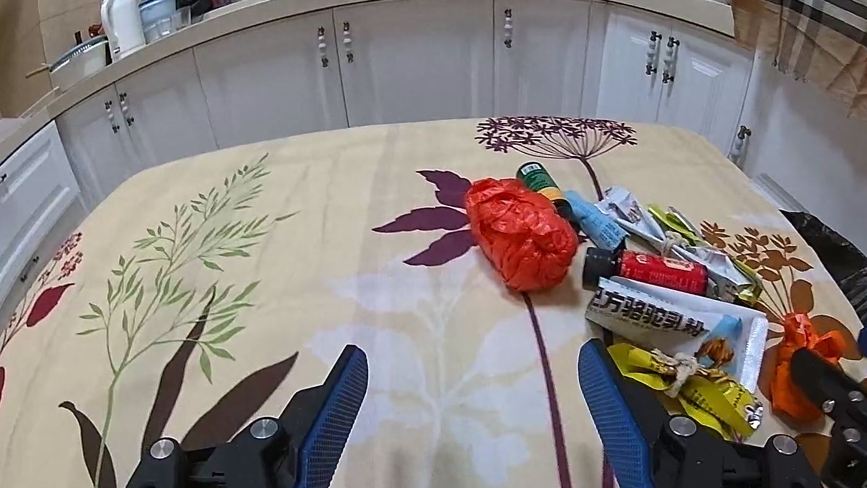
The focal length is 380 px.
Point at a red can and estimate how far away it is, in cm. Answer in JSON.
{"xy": [669, 273], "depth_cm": 18.4}
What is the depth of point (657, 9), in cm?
70.0
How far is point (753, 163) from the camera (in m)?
0.578
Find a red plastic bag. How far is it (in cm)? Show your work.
Pixel: (530, 244)
Endpoints: (485, 179), (558, 282)
Apparent span = √((558 - 485)² + (282 - 179)²) = 126 px
True span ≈ 6.7 cm
Distance from the camera = focal length × true span / apparent span = 380 × 6.7 / 126 = 20.2 cm
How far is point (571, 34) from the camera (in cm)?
98.4
